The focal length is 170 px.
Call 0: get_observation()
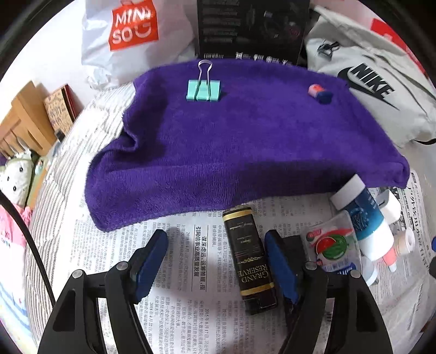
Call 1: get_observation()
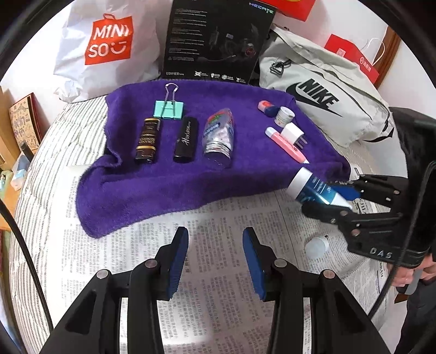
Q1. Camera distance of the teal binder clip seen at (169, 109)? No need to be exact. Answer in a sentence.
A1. The teal binder clip seen at (169, 109) lies at roughly 0.22 metres from the camera.

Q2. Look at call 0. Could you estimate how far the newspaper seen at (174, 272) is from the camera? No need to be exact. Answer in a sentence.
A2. From the lens, the newspaper seen at (174, 272) is about 0.11 metres away.

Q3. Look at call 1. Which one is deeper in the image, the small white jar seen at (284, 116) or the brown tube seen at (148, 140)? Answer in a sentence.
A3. As for the brown tube seen at (148, 140) and the small white jar seen at (284, 116), the farther away is the small white jar.

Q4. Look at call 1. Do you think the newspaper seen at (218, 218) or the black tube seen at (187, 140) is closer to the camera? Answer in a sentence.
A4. Depth-wise, of the newspaper seen at (218, 218) and the black tube seen at (187, 140), the nearer is the newspaper.

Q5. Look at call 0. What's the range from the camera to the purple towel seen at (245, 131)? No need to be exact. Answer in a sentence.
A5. The image puts the purple towel seen at (245, 131) at a depth of 0.16 metres.

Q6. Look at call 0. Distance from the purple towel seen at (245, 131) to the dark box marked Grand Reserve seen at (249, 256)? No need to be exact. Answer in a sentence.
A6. The distance separating the dark box marked Grand Reserve seen at (249, 256) and the purple towel seen at (245, 131) is roughly 0.12 metres.

